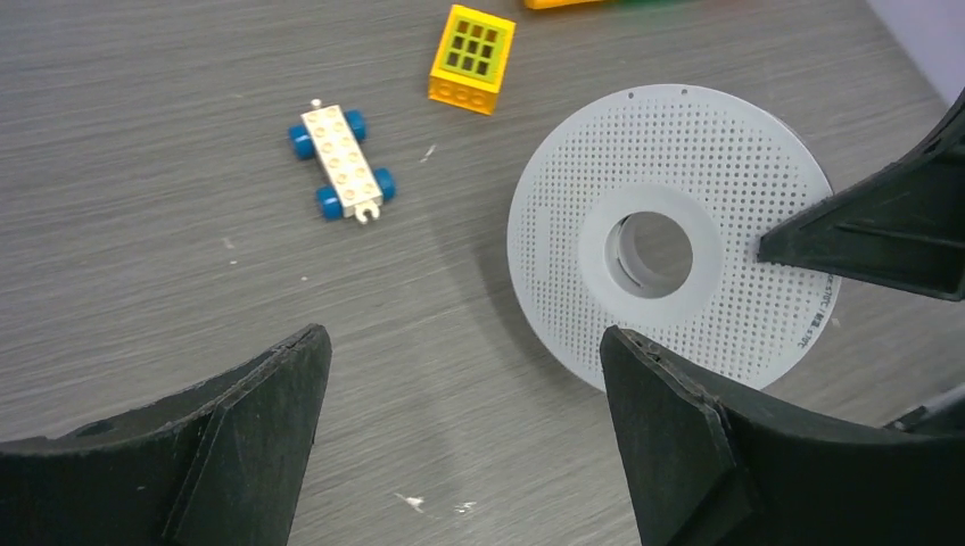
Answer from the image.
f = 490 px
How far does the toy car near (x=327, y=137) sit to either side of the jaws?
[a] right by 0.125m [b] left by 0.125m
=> [b] left by 0.125m
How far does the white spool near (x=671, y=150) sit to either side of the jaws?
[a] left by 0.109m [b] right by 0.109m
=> [b] right by 0.109m
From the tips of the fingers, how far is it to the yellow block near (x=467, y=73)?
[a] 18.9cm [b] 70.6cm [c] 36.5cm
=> [c] 36.5cm
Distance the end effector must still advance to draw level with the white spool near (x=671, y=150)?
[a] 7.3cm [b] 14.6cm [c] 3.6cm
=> [b] 14.6cm
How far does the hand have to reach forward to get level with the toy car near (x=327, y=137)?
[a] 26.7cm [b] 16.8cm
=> [a] 26.7cm
